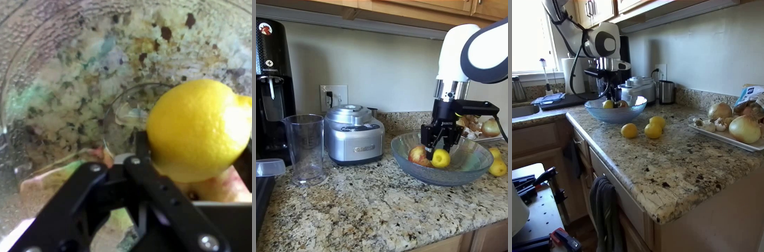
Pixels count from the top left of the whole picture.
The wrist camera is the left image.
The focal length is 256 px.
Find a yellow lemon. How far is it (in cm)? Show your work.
Location: (199, 126)
Edges: (150, 110), (242, 152)
Span in pixels = √((242 - 150)² + (152 - 110)²) = 101 px
Actual span ≈ 5.8 cm
Depth = focal length · actual span / span in pixels = 256 · 5.8 / 101 = 14.7 cm
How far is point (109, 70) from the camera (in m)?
0.21
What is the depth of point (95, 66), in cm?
21.1
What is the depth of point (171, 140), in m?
0.14
